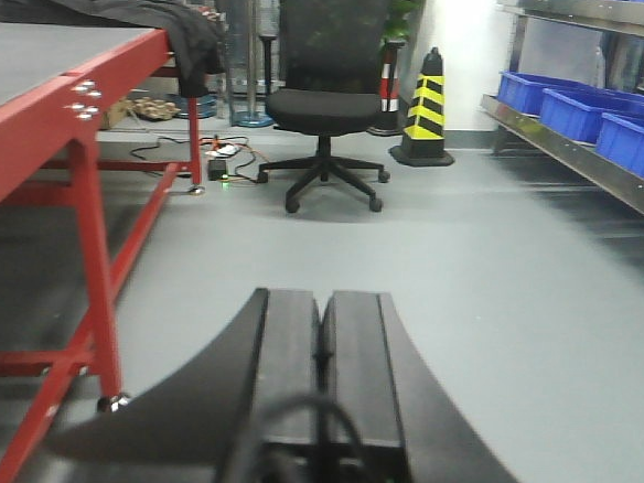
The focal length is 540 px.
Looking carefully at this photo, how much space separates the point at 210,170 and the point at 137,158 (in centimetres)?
49.3

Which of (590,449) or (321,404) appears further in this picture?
(590,449)

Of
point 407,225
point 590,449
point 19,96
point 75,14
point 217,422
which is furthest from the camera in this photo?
point 407,225

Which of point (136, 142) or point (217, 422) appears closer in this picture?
point (217, 422)

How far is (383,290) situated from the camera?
180.9cm

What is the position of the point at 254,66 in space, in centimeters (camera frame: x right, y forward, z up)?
(-42.1, 334.8, 109.9)

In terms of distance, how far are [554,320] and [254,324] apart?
1.770m

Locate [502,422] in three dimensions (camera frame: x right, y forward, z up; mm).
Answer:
(426, 1324, -427)

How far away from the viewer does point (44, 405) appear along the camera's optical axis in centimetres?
110.6

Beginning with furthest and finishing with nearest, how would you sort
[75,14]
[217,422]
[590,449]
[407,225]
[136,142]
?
[136,142], [407,225], [75,14], [590,449], [217,422]

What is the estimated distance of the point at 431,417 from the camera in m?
0.084

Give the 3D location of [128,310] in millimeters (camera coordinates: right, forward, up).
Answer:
(-581, 1644, -207)

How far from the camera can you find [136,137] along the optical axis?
316.2cm

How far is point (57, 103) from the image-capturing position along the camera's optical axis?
33.85 inches

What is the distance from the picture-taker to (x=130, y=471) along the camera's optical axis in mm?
62

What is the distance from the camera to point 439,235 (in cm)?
217.4

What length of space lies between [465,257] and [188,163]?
124.8 centimetres

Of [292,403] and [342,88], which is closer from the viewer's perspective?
[292,403]

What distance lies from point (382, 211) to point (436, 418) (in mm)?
2297

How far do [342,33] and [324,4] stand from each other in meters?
0.146

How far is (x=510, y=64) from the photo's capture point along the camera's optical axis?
2.871 m

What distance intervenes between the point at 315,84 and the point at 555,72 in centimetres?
141.3

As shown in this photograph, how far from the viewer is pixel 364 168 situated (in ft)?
8.542
